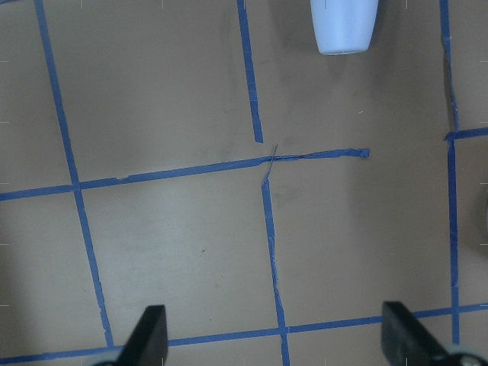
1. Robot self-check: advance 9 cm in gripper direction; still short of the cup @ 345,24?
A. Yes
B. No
A
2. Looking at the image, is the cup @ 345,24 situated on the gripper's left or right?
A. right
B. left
A
